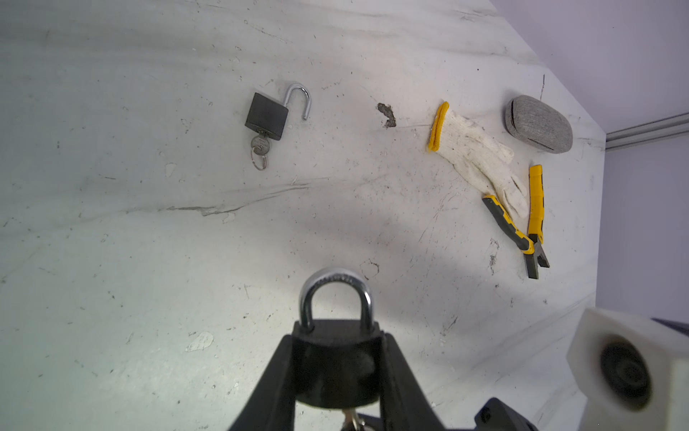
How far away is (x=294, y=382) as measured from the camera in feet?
0.275

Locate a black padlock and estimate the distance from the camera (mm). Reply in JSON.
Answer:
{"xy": [336, 376], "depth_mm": 79}

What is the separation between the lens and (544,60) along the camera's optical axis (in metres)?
0.458

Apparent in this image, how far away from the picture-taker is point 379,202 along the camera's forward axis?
27.4 cm

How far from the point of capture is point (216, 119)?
0.207 meters

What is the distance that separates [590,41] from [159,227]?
68.9 centimetres

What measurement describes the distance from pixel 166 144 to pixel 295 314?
6.74 inches

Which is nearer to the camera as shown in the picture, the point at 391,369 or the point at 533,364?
the point at 391,369

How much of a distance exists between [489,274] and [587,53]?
1.434 feet

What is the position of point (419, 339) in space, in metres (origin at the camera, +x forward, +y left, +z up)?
(0.288, -0.096, -0.141)

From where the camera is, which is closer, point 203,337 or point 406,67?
point 203,337

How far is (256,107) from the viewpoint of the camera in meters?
0.211

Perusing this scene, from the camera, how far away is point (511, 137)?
1.294ft

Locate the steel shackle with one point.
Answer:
[337,295]

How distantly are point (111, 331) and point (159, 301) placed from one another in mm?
32

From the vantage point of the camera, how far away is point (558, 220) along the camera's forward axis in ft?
1.471

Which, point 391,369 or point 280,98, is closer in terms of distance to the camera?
point 391,369

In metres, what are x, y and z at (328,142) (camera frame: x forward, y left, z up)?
(0.251, 0.010, 0.068)

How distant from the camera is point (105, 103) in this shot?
0.575 ft
